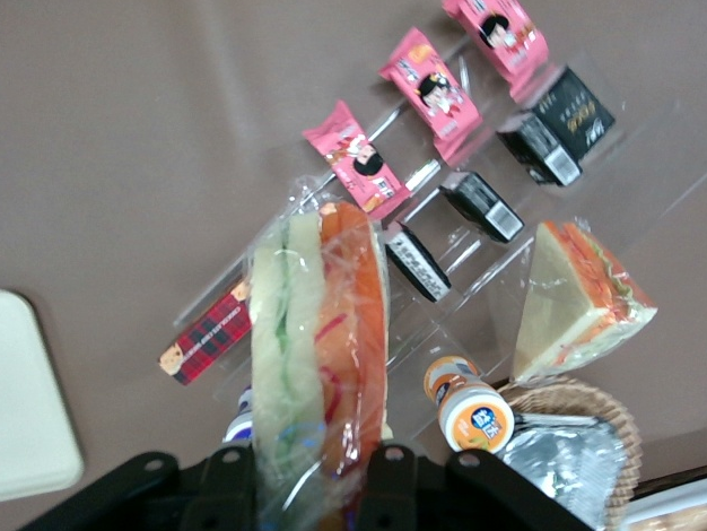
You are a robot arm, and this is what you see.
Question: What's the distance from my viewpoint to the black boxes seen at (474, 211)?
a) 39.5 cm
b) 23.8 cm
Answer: a

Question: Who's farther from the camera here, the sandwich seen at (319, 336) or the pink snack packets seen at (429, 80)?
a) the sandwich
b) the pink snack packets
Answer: b

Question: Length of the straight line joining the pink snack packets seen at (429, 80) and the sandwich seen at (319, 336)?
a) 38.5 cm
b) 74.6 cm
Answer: a

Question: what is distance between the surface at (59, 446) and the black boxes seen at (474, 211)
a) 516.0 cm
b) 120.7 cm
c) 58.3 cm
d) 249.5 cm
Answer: c

